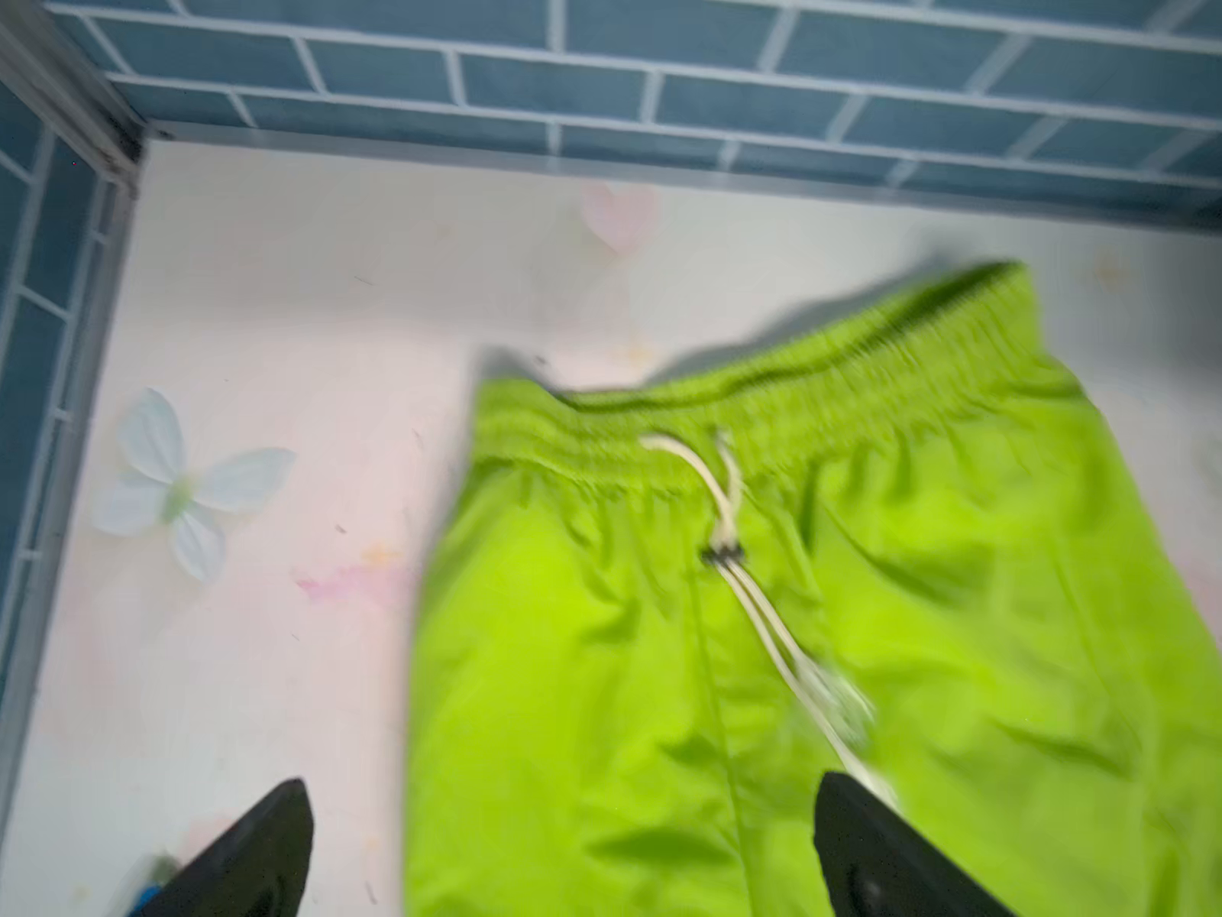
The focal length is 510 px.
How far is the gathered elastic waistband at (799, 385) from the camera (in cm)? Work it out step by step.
Physical size: about 34.1 cm
Endpoints: (475, 462), (1038, 330)
Size in the image = sqrt((1038 - 475)^2 + (462 - 330)^2) = 578 px
Depth = focal length * physical size / size in the image = 510 * 34.1 / 578 = 30.1 cm
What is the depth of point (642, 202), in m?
0.35
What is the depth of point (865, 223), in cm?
35.1
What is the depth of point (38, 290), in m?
0.34
